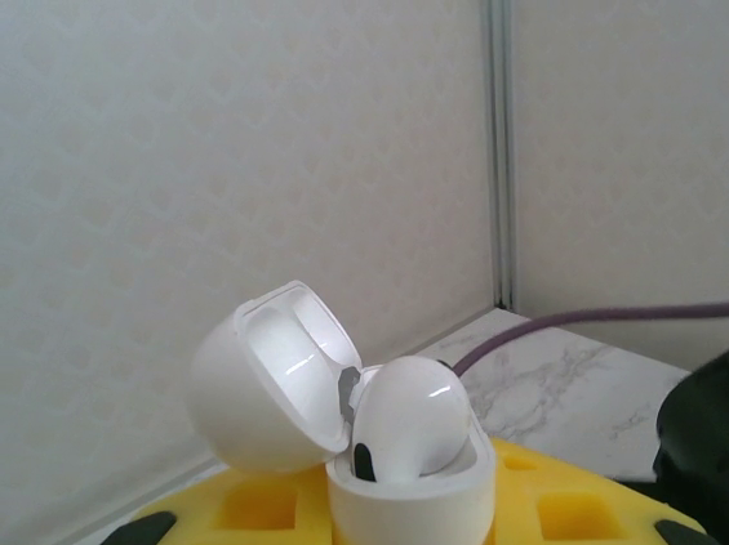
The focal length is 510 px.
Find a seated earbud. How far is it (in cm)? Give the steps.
Pixel: (410, 425)
Endpoints: (354, 420), (470, 420)
Apparent size = 470 − 354 = 116 px
Actual size ≈ 1.5 cm
Depth = focal length × actual size ÷ apparent size = 510 × 1.5 ÷ 116 = 6.6 cm
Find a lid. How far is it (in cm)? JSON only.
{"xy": [265, 405], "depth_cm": 5.4}
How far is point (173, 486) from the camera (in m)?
0.627
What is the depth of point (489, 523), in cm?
6.0
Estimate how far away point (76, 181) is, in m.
0.488
